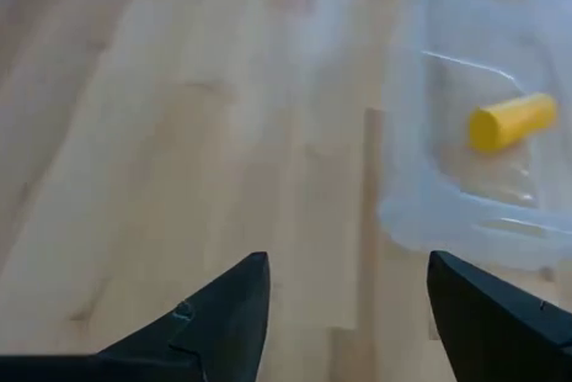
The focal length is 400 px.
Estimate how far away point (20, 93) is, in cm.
23.5
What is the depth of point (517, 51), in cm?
35.5
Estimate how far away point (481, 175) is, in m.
0.28
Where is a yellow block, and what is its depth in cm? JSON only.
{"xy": [507, 121], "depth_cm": 26.9}
